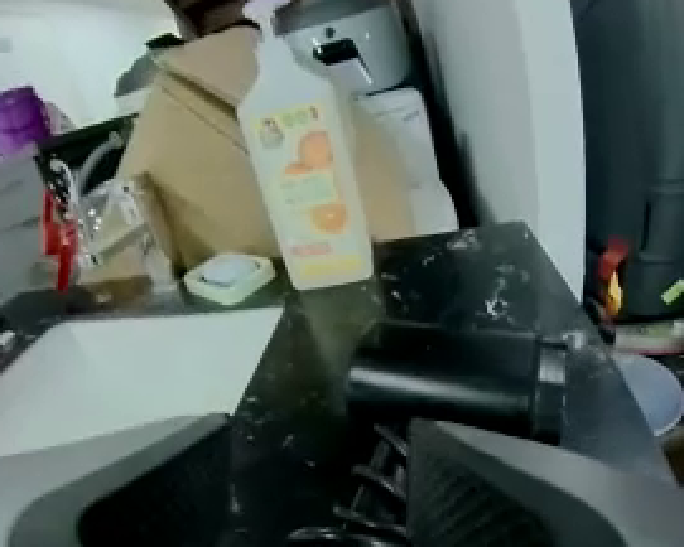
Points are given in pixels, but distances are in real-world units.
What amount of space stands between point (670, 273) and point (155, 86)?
105.4 centimetres

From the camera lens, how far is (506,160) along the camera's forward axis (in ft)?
2.81

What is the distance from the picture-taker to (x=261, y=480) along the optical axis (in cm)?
23.6

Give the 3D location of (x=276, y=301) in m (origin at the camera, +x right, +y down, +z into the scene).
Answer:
(-0.077, 0.033, 0.445)

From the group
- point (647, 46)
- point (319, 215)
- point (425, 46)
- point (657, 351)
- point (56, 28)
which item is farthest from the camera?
point (56, 28)

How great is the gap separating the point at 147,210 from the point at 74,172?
0.47m

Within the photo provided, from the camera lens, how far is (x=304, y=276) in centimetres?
43.0

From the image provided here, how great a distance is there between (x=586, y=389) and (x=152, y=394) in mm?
381

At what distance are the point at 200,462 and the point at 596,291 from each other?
1.04m

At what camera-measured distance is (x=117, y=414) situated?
34.2cm

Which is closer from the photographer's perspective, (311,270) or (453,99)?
(311,270)

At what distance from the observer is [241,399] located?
1.013 ft

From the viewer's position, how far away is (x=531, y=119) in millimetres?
607

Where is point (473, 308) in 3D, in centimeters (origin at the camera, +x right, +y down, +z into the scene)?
(12.2, 3.4, 34.6)

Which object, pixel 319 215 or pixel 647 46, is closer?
pixel 319 215

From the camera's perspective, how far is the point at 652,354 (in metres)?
0.80

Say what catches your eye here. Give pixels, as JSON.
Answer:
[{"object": "hair dryer", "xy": [455, 376]}]

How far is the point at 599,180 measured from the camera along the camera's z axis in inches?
30.99
